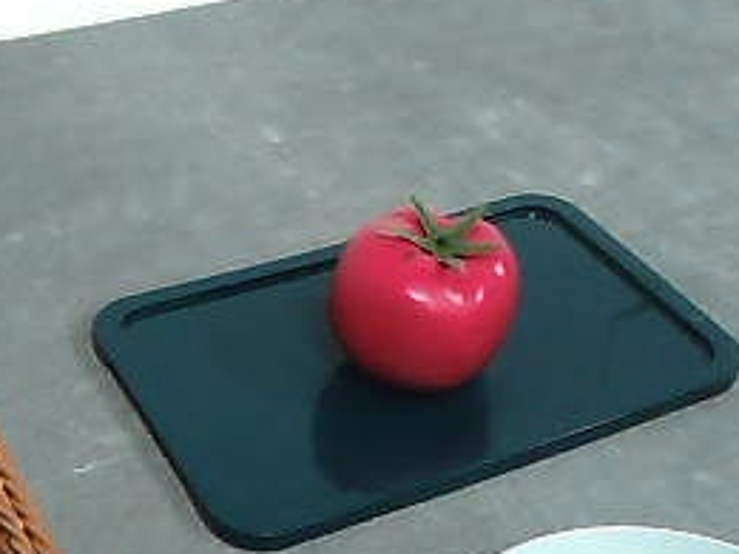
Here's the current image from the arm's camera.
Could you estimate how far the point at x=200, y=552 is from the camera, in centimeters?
48.2cm
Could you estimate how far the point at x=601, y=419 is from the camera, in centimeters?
56.3cm
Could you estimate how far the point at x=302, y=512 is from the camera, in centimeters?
49.7cm
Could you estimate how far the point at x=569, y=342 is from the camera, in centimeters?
60.6cm
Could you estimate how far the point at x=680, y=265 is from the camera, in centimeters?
67.4cm
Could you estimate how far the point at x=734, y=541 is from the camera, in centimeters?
51.8cm
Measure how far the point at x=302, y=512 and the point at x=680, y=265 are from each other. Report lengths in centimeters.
27.2cm
